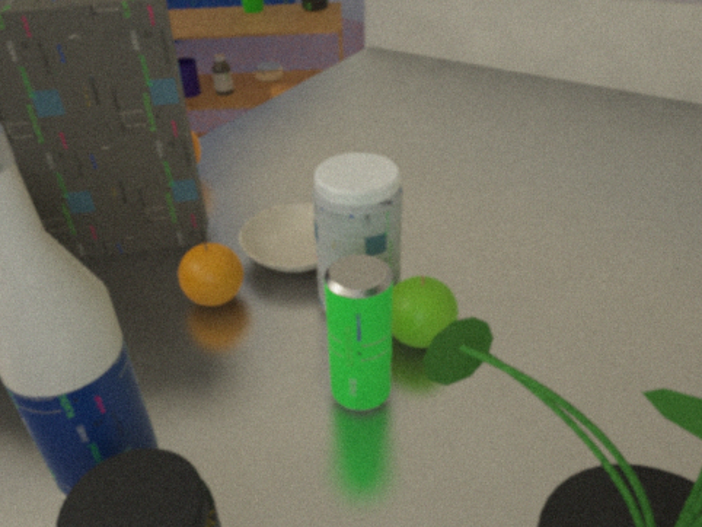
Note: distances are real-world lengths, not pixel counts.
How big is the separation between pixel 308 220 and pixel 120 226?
0.221 metres

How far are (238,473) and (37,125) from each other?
1.355 feet

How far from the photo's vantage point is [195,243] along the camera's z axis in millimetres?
757

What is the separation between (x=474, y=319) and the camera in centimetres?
35.2

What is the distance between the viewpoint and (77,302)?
359 mm

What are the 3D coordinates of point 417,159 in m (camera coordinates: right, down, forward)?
(0.095, -0.150, 0.920)

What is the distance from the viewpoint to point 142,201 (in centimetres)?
71.2

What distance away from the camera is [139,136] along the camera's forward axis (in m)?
0.667

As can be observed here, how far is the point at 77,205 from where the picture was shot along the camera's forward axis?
0.701m

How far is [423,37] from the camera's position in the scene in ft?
4.114

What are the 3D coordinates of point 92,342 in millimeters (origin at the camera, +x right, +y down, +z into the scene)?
(-153, 47, 368)

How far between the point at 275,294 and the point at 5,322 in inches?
13.91

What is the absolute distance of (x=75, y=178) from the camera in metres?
0.682

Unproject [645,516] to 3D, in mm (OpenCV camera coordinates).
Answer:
(142, 122, 310)

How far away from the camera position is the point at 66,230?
717mm
